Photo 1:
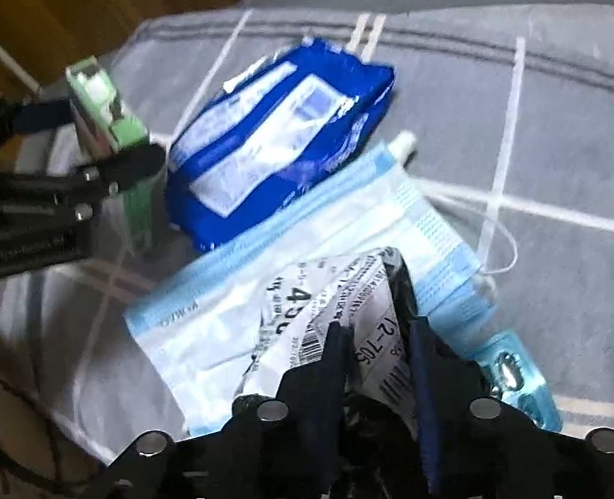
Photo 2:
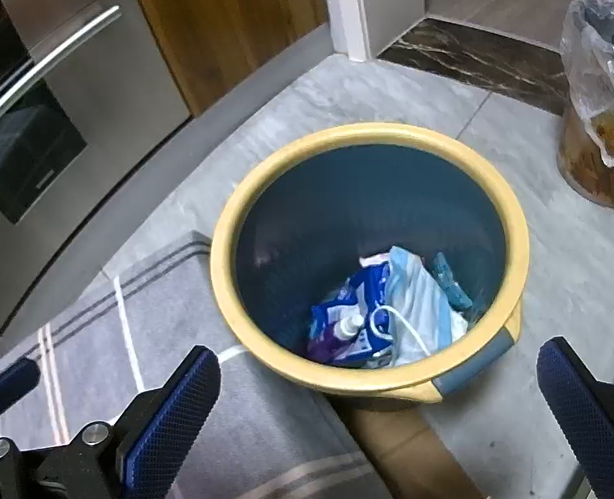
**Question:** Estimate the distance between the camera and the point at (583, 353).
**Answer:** Approximately 438 millimetres.

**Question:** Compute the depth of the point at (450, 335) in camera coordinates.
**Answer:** Somewhere near 373 millimetres.

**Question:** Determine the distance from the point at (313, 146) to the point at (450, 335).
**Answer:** My estimate is 231 millimetres.

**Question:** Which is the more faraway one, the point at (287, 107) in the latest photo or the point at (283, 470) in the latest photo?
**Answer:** The point at (287, 107) in the latest photo is further.

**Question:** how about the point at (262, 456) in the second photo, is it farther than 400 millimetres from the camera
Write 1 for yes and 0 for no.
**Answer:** 0

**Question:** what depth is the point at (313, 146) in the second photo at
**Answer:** 383 millimetres or so.

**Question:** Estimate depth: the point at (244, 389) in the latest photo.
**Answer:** The camera is 305 millimetres from the point at (244, 389) in the latest photo.

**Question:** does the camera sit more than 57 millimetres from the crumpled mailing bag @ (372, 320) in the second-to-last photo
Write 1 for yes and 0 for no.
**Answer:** 1

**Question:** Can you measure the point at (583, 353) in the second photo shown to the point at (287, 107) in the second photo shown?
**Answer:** Just about 764 millimetres.

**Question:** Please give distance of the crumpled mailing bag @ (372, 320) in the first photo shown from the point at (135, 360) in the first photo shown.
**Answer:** ~197 millimetres

